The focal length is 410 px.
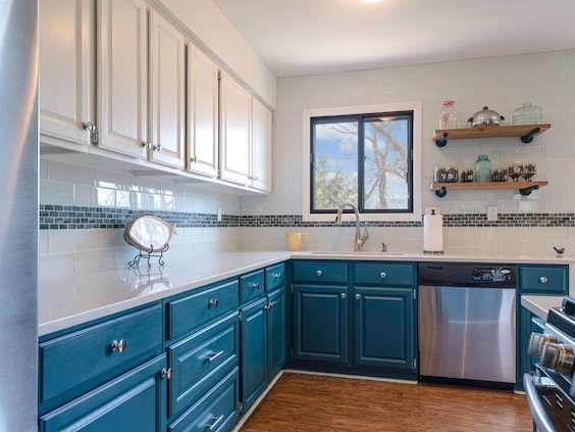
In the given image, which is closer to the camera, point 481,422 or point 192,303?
point 192,303

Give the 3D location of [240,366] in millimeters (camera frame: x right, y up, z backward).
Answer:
(-240, -757, -2041)

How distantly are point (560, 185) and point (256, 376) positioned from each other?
2.65 metres

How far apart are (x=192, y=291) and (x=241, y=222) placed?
2158mm

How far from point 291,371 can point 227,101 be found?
1.98 metres

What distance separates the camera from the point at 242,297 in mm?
2055

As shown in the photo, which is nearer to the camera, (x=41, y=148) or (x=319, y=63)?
(x=41, y=148)

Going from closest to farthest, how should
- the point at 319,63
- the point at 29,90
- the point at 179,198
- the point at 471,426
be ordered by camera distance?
the point at 29,90, the point at 471,426, the point at 179,198, the point at 319,63

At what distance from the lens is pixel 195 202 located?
2.83 meters

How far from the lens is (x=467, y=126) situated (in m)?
3.25

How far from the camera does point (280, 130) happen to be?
3677 mm

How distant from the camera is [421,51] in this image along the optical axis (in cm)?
313

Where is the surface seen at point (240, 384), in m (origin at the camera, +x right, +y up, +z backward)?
(-0.24, -0.85, -2.05)

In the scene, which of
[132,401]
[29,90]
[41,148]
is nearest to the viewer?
[29,90]

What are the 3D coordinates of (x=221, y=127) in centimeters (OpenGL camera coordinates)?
(-42, 57, -259)

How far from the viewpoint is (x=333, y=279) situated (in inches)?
114

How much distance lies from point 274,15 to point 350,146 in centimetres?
135

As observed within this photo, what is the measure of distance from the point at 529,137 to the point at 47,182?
3.20 meters

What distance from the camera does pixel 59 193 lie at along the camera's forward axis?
167 centimetres

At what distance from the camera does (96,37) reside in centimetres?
151

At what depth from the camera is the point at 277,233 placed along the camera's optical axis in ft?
11.9

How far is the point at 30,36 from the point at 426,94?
3295 mm

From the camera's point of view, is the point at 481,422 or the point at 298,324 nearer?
the point at 481,422
